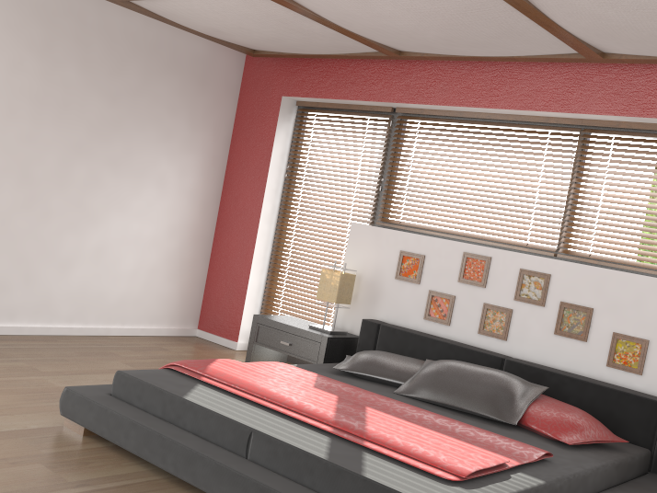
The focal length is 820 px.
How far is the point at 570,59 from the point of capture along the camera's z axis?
482cm

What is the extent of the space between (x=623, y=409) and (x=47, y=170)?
4.00m

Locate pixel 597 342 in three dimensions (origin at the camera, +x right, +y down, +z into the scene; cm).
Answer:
(155, 55, 475)

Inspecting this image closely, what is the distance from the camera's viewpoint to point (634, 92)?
4.85 metres

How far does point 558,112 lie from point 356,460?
9.64 feet

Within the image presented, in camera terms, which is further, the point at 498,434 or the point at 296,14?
the point at 296,14

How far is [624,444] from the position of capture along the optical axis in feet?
14.1

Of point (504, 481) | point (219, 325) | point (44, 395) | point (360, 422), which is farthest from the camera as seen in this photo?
point (219, 325)

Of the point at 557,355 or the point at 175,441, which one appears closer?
the point at 175,441

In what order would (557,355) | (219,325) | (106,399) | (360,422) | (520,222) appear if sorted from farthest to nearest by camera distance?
(219,325), (520,222), (557,355), (106,399), (360,422)

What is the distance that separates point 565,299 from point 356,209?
1923 millimetres

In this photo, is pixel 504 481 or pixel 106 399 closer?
pixel 504 481

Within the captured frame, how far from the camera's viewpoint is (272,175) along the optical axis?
21.9 feet

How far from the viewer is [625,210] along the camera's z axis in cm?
499

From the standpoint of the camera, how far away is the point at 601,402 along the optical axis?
451 centimetres

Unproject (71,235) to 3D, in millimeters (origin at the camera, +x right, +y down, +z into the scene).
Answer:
(-1867, -77, 5870)

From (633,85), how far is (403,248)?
177cm

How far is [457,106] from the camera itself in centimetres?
558

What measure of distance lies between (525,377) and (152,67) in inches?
140

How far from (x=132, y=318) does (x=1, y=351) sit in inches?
57.3

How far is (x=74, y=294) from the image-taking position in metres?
5.97

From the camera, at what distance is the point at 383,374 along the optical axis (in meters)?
4.69

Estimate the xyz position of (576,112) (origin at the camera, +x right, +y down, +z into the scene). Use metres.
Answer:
(1.52, -0.82, 5.05)
